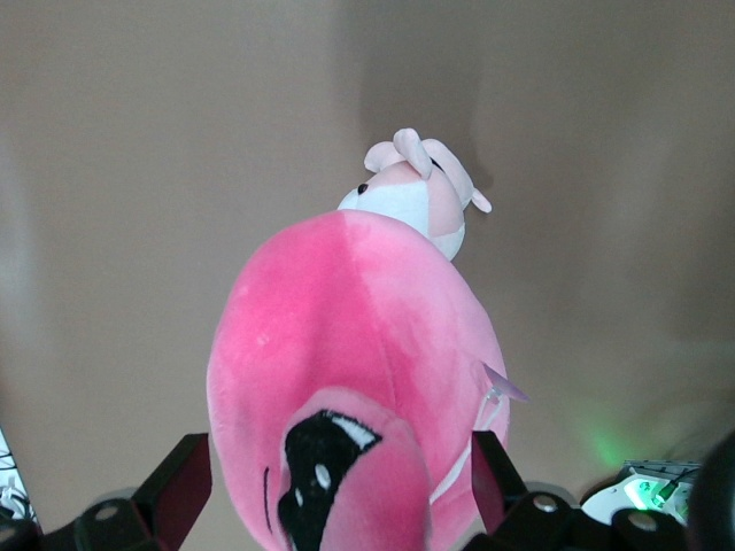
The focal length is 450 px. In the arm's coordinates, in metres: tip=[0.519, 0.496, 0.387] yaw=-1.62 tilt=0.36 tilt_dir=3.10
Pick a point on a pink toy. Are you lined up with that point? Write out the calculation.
Pink toy: pixel (356, 375)
Where the gripper would land: (356, 174)
Gap right in the picture ≈ 0.006 m
Gap up in the picture ≈ 0.026 m (measured in the arm's xy plane; from this camera angle, the point appears below the landing spot)
Picture right, in the arm's axes = (cos(yaw), sin(yaw)) = (cos(-1.62), sin(-1.62)) = (-0.049, -0.999)
Picture up, in the arm's axes = (-sin(yaw), cos(yaw)) = (0.999, -0.049)
Move = gap right · picture right + gap up · picture up = 0.006 · (-0.049, -0.999) + 0.026 · (0.999, -0.049) = (0.026, -0.007) m
Target = tip + move = (0.519, 0.496) + (0.026, -0.007) = (0.545, 0.489) m
Length of the move = √(0.026² + (-0.007)²) = 0.027 m
Lined up (within 0.02 m)? 0.027 ≥ 0.02, so no
